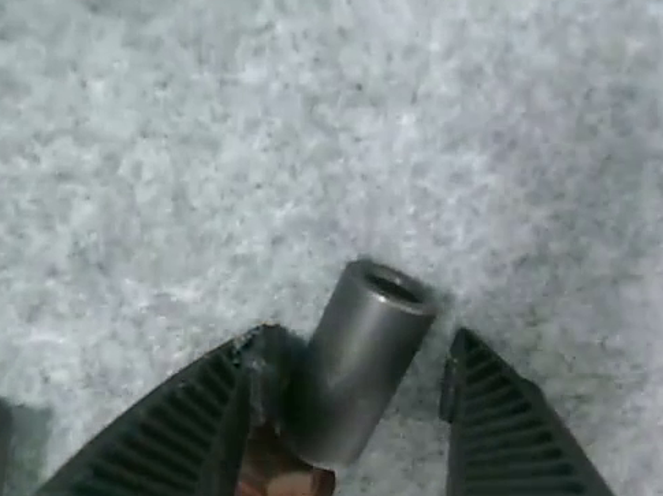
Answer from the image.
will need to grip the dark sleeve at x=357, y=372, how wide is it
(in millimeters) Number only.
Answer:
17
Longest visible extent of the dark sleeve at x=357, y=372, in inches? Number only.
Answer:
1.5
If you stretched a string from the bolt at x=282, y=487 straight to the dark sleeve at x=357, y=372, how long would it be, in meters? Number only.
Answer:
0.026
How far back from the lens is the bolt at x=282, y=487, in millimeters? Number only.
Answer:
111
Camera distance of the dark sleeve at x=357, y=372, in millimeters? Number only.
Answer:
105
